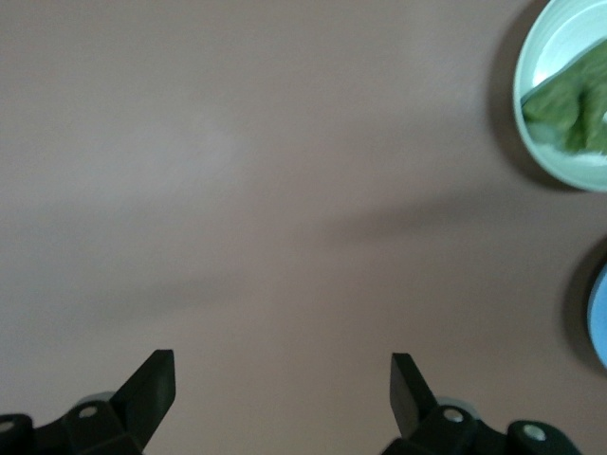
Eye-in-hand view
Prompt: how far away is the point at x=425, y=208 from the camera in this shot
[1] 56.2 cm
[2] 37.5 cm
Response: 2

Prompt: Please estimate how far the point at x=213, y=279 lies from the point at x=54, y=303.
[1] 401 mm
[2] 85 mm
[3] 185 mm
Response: 3

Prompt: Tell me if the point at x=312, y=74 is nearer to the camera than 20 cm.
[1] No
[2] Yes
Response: 1

